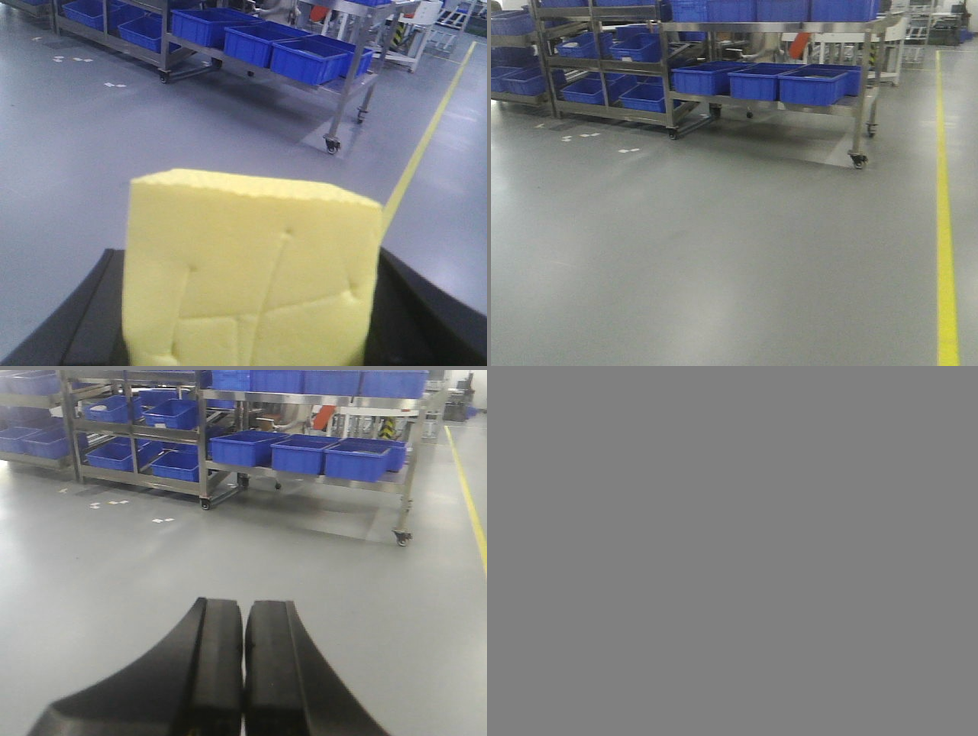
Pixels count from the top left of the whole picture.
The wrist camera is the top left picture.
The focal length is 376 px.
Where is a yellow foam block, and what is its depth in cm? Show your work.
Location: (251, 259)
Opposite edges: (123, 264), (376, 284)
Span in pixels = sqrt((376 - 123)^2 + (284 - 264)^2) = 254 px
Real span: about 5.8 cm
Depth = focal length * real span / span in pixels = 376 * 5.8 / 254 = 8.6 cm
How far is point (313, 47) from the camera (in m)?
2.565
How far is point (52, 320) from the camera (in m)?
0.078
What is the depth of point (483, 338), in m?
0.071
